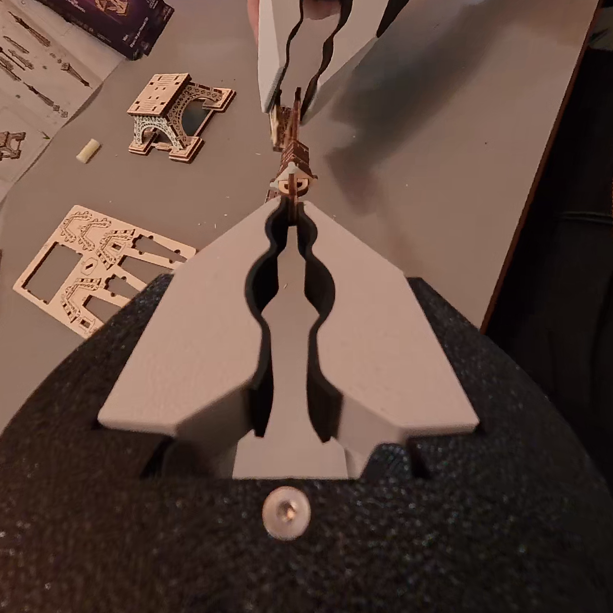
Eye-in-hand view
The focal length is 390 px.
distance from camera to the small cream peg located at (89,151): 14 inches
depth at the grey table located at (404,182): 9 inches
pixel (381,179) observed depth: 10 inches
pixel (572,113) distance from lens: 11 inches
